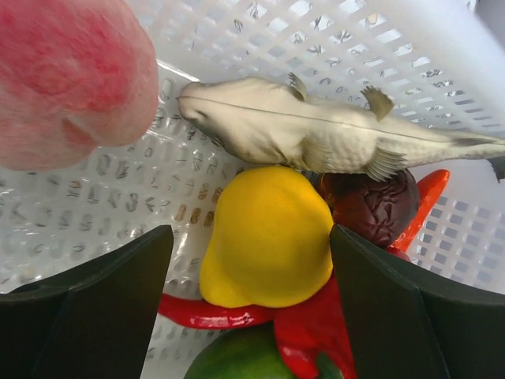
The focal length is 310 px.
<question>Working rightmost-first in the camera view, which should be grasped before the other, the toy fish located at <265, 121> or the dark wrinkled fruit located at <377, 209>?</question>
<answer>the dark wrinkled fruit</answer>
<question>Which side of the yellow fruit located at <267, 258> is the inner side, facing the dark wrinkled fruit located at <377, 209>, in the image, left or right?</question>
<answer>right</answer>
<question>Ranked by vertical place in the image, with rank 1 nearest the top edge, which of the toy fish located at <265, 121> or the yellow fruit located at <267, 258> has the higher-numbered rank?</question>
<answer>the yellow fruit</answer>
